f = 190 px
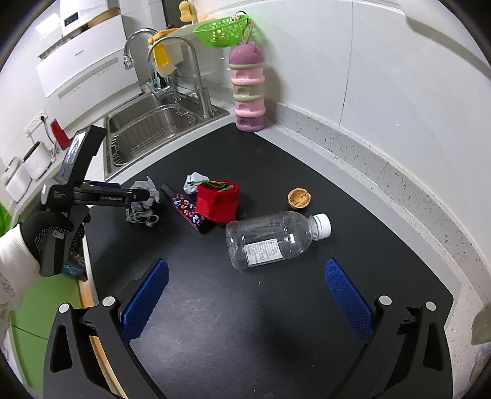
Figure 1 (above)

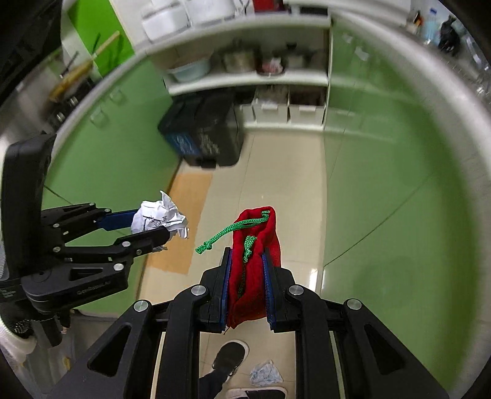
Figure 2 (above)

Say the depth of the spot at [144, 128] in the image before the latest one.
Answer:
651 mm
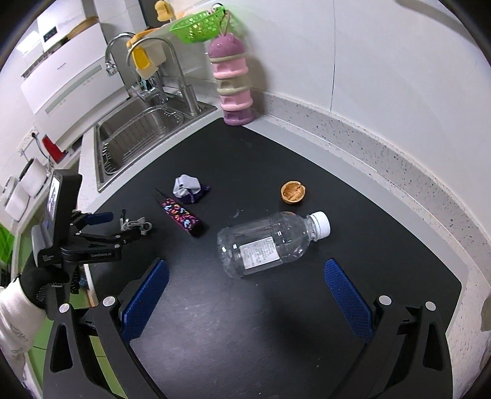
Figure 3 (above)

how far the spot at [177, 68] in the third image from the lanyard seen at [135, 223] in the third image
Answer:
403 mm
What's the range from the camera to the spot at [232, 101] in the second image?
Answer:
849 mm
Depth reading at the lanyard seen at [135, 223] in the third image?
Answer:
282 mm
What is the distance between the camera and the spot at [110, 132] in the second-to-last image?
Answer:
608 mm
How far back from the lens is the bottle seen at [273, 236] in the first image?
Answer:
209 mm
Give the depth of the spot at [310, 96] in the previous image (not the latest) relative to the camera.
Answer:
992 mm
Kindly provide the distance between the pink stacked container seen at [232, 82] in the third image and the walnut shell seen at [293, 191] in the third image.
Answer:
256 mm
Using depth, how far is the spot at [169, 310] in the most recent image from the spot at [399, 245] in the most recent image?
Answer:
337 mm
